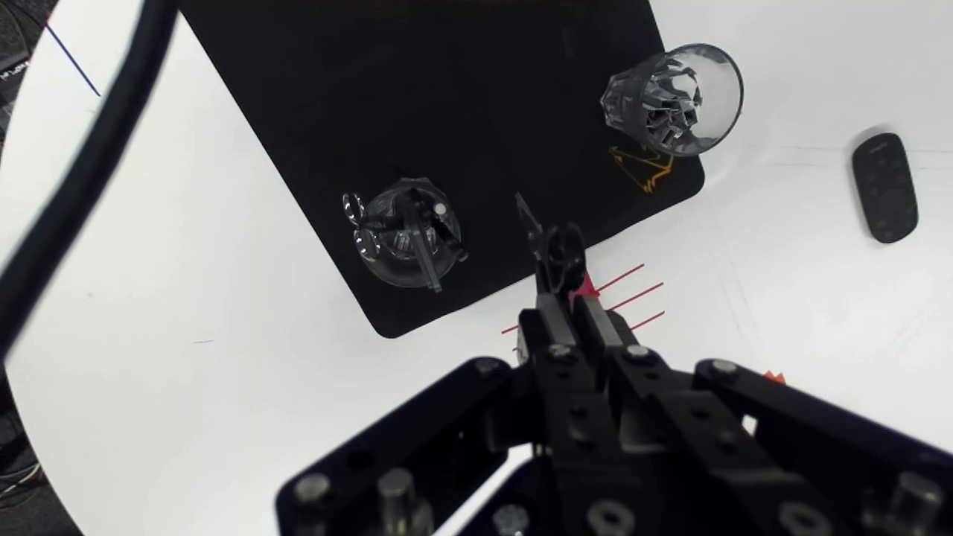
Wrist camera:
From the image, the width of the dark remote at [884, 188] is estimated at 6 centimeters.
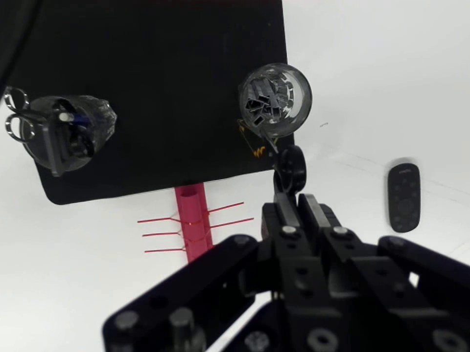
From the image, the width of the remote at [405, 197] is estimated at 5 centimeters.
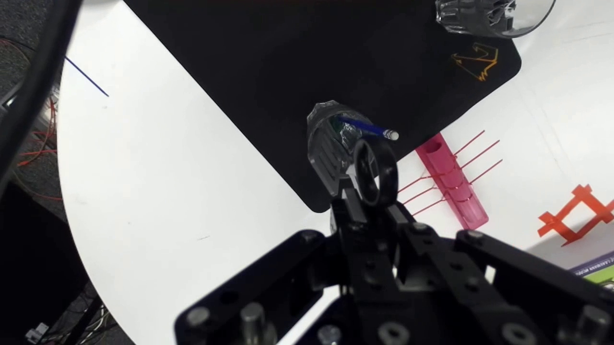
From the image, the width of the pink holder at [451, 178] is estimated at 4 centimeters.
